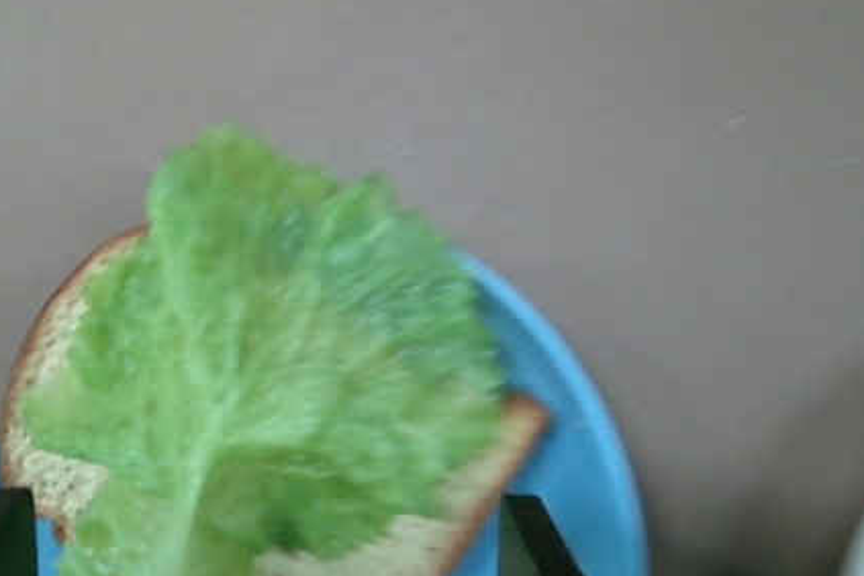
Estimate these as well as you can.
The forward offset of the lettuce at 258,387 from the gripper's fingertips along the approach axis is 3.3cm.
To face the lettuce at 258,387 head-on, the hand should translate 0.6cm left and 1.6cm up.
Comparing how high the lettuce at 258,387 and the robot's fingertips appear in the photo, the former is higher.
